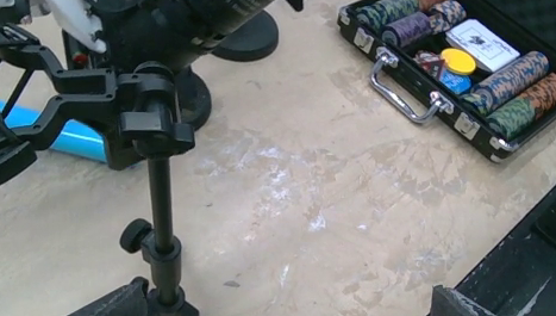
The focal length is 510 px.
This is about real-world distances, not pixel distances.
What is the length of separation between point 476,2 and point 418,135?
285 millimetres

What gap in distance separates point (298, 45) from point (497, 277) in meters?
0.392

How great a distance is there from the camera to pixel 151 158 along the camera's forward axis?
20.5 centimetres

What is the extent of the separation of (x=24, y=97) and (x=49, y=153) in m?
0.085

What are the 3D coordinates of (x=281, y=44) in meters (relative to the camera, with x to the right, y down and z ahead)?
(0.006, -0.149, 0.703)

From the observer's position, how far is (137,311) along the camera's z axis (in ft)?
0.447

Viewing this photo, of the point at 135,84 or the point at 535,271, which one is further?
the point at 535,271

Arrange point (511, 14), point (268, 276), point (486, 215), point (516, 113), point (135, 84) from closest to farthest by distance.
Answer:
1. point (135, 84)
2. point (268, 276)
3. point (486, 215)
4. point (516, 113)
5. point (511, 14)

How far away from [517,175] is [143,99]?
0.537 metres

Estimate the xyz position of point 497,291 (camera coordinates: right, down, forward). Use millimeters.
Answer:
(223, 135, 495)

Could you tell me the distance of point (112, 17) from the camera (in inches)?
13.22

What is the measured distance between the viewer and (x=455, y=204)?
1.857ft

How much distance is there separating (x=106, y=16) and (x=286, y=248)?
0.875 ft

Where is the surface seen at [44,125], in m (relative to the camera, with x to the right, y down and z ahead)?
(-0.081, -0.011, 0.186)

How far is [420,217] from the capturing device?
21.55 inches

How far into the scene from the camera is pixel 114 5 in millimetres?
342

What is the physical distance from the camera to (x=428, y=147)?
2.030 feet

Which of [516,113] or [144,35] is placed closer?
[144,35]

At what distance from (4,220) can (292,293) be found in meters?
0.272

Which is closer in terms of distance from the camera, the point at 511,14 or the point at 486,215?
the point at 486,215

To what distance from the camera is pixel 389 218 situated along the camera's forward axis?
540 mm

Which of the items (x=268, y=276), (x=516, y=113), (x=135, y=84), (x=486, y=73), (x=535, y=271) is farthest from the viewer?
(x=486, y=73)

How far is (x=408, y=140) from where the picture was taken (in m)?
0.621
